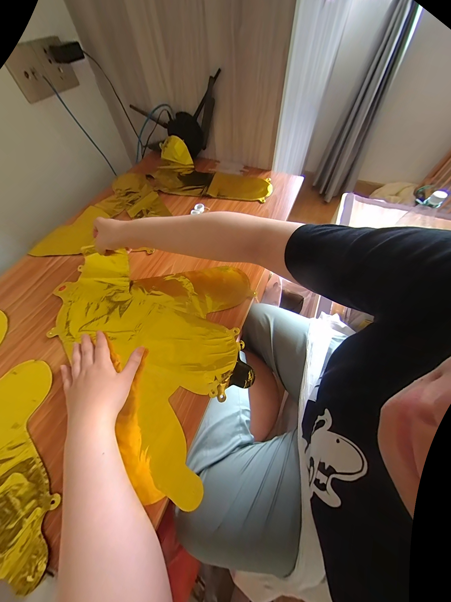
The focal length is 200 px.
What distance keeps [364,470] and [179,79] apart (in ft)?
3.03

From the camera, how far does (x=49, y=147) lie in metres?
0.60

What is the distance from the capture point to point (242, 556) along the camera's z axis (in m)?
0.34

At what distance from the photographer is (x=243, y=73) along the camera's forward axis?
47.7 cm

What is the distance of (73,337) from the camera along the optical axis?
37.1cm

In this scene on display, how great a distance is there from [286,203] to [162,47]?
0.50 m

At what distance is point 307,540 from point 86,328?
0.55 metres

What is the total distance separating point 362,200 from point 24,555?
58.05 inches

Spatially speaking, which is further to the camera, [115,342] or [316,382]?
[316,382]

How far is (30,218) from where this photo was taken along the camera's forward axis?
71.7cm

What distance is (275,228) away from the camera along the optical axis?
1.038ft

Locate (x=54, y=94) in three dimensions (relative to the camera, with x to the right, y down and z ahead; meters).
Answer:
(-0.456, -0.551, 0.526)

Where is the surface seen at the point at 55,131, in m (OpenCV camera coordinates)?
(-0.502, -0.500, 0.581)

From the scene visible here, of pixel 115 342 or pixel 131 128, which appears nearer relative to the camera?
pixel 115 342

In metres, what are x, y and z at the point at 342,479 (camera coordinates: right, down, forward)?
(0.156, 0.237, 0.262)

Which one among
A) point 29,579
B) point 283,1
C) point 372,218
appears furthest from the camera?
point 372,218

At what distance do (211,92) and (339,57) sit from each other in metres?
1.16

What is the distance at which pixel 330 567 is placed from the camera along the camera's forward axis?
22.2cm

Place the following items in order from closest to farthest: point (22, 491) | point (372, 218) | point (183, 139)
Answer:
point (22, 491)
point (183, 139)
point (372, 218)

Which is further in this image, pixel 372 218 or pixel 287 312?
pixel 372 218

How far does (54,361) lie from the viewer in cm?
34.8

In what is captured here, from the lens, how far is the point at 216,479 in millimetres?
386

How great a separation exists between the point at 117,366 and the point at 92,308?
0.465 feet
